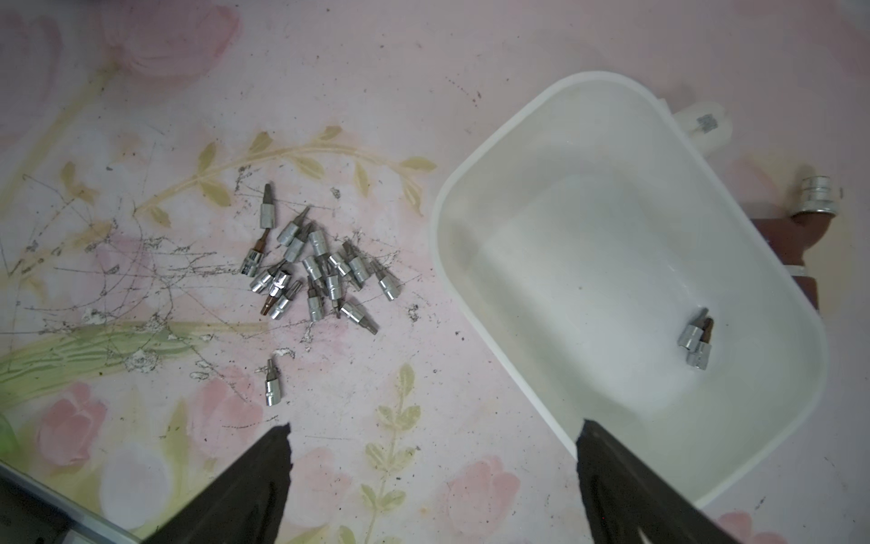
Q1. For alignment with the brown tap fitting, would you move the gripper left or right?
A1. right

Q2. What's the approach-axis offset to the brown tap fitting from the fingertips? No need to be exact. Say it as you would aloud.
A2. fifteen centimetres

